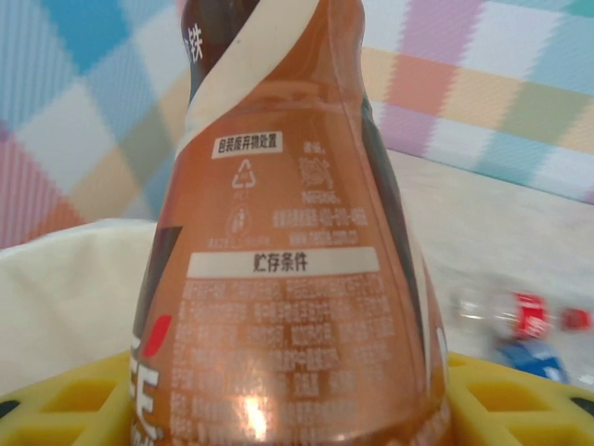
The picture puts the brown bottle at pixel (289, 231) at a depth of 60 mm.
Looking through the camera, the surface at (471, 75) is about 510 mm away.
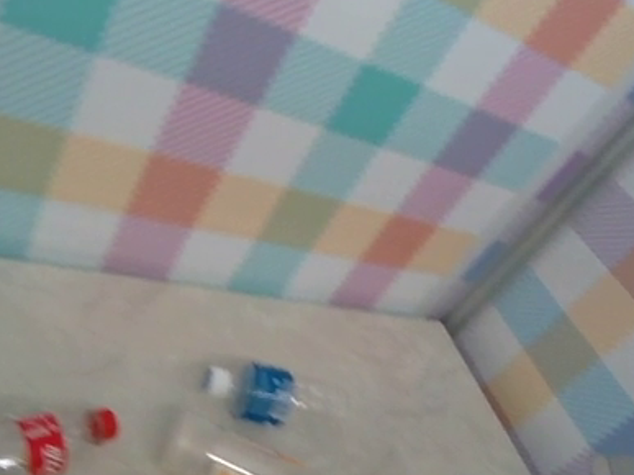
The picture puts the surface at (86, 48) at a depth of 584 mm.
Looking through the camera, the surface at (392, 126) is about 778 mm away.
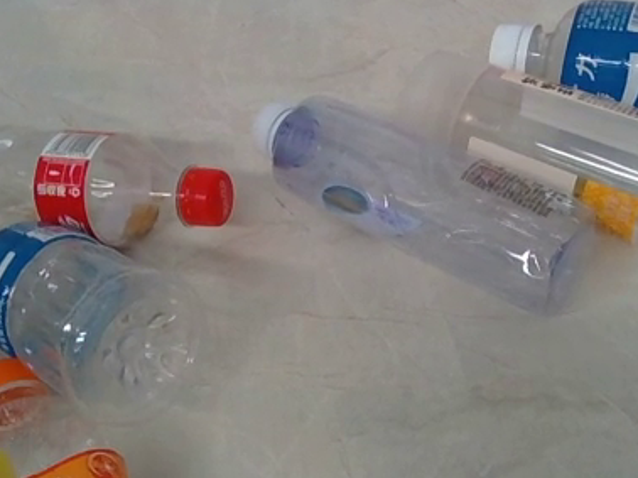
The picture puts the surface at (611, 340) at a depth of 285 mm.
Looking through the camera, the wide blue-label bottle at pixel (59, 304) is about 275 mm away.
